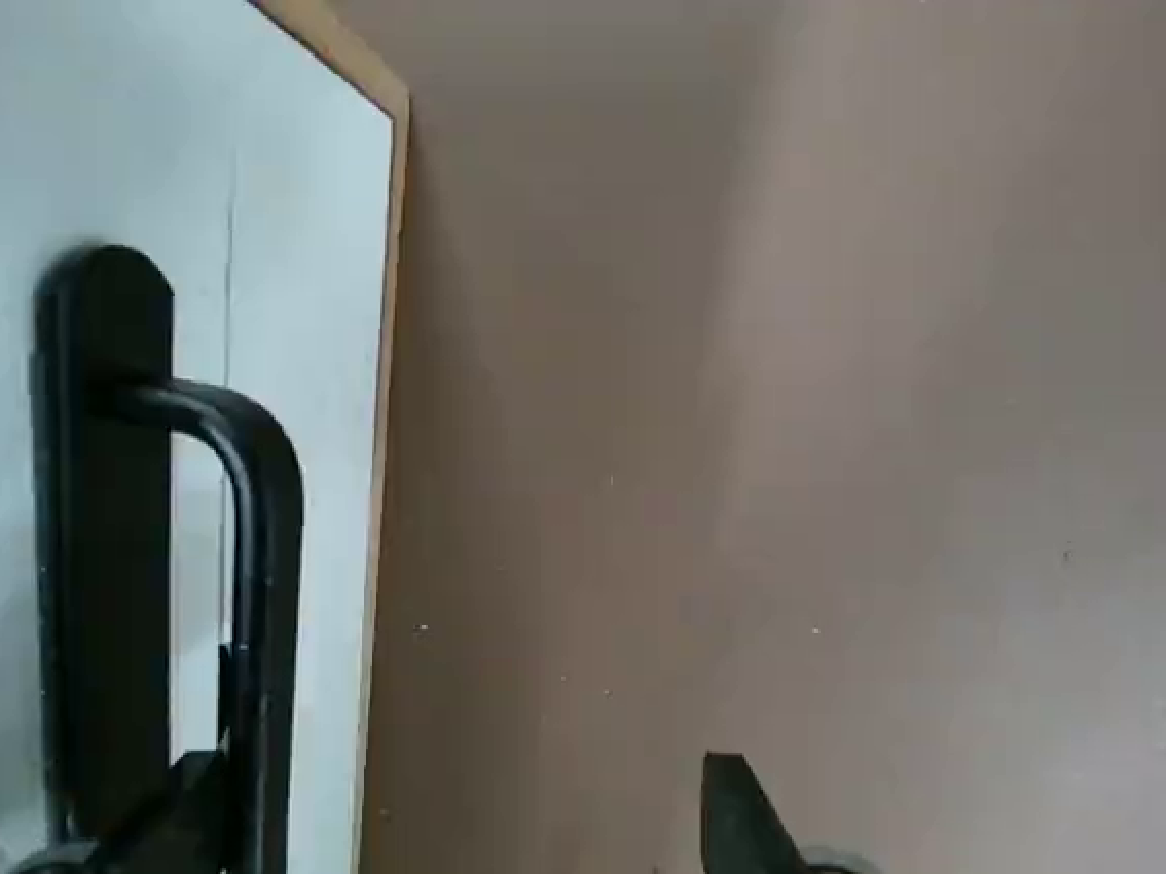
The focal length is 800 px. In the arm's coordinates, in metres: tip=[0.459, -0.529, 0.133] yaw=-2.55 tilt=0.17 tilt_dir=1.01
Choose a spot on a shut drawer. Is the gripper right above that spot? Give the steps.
Shut drawer: pixel (103, 412)
Spot straight below the gripper: (553, 579)
Offset right in the image ≈ -0.055 m
Offset up in the image ≈ 0.070 m
Image right, in the arm's axes = (cos(yaw), sin(yaw)) = (cos(-2.55), sin(-2.55)) = (-0.830, -0.558)
Image up, in the arm's axes = (-sin(yaw), cos(yaw)) = (0.558, -0.830)
Move = offset right × image right + offset up × image up = -0.055 × (-0.830, -0.558) + 0.070 × (0.558, -0.830) = (0.085, -0.027) m
Goal = tip + move = (0.459, -0.529) + (0.085, -0.027) = (0.544, -0.556) m
Distance to move = √(0.085² + (-0.027)²) = 0.089 m
Lined up (within 0.02 m)? 0.089 ≥ 0.02, so no
